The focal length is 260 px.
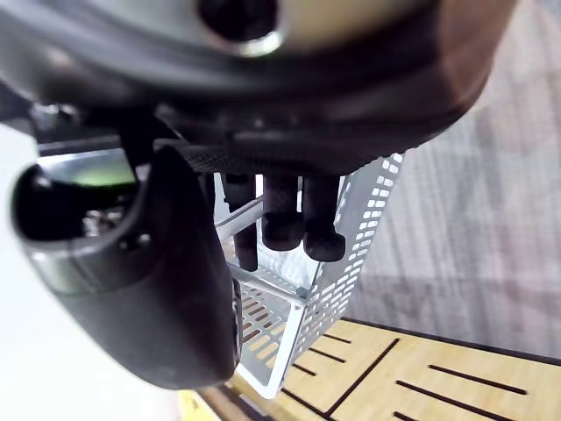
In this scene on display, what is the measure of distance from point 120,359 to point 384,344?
2.772ft

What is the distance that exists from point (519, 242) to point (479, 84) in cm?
78.4

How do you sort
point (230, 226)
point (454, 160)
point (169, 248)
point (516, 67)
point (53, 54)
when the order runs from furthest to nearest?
point (454, 160) > point (516, 67) > point (230, 226) > point (169, 248) > point (53, 54)

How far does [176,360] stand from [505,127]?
79.7 cm

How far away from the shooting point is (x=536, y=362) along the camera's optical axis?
0.57m

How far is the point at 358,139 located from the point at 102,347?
92mm

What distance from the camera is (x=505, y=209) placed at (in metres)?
0.65

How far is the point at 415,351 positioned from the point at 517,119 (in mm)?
618

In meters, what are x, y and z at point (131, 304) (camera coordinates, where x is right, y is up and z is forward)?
(-0.038, -0.022, 0.066)

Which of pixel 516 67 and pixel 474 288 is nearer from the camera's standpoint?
pixel 516 67

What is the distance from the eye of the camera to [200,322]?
8.2 cm

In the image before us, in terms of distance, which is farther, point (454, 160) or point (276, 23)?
point (454, 160)

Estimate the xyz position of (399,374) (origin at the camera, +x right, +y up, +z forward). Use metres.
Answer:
(0.281, -0.390, 0.655)

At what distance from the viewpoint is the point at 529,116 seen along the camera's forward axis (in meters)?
0.57

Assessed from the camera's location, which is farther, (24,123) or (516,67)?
(516,67)

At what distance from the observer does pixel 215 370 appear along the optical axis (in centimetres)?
9.8

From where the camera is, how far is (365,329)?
87.2 cm

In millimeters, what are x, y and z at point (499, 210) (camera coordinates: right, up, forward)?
(536, 15, 662)

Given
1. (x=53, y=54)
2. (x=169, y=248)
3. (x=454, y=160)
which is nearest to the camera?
(x=53, y=54)

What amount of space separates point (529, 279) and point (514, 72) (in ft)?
1.59

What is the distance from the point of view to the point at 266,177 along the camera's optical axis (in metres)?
0.11

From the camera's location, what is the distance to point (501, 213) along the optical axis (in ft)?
2.16

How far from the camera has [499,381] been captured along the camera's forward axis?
0.56 metres
